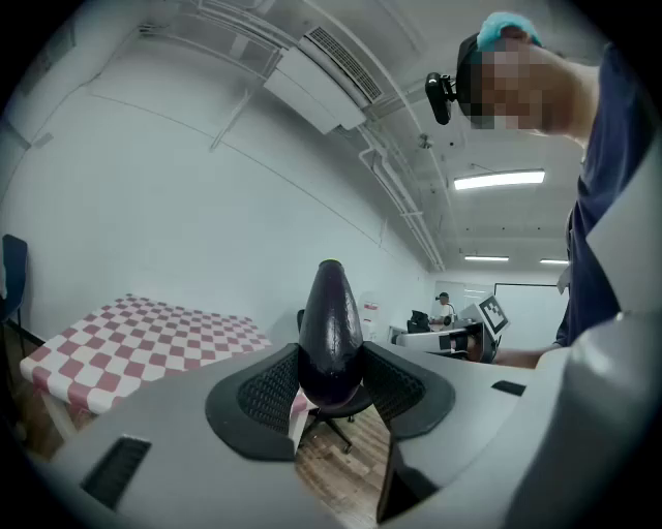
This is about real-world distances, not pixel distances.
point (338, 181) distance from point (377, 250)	125 cm
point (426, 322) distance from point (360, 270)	126 cm
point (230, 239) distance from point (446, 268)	556 cm
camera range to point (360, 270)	225 cm
